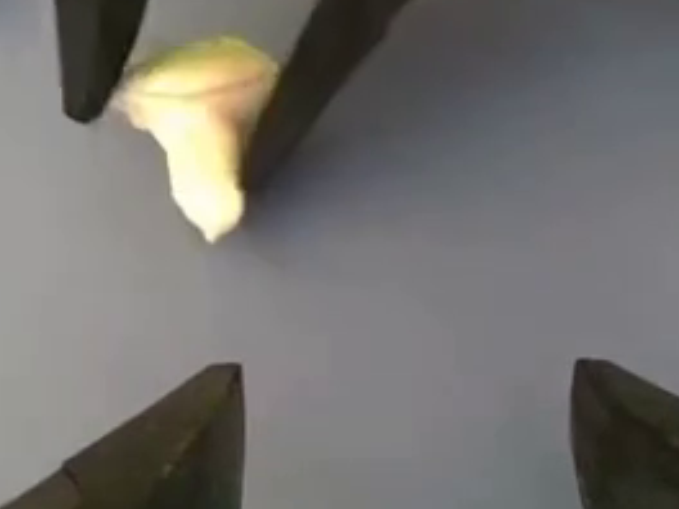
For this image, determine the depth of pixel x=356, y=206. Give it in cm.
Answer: 15.3 centimetres from the camera.
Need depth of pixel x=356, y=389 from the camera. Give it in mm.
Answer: Close to 140 millimetres.
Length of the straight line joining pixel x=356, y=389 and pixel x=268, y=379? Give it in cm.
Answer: That's roughly 1.6 centimetres.
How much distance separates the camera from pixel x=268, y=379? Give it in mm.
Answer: Maybe 146 millimetres.
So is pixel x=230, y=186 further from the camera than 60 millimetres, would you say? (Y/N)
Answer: Y
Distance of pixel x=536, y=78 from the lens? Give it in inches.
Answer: Looks like 6.0 inches.
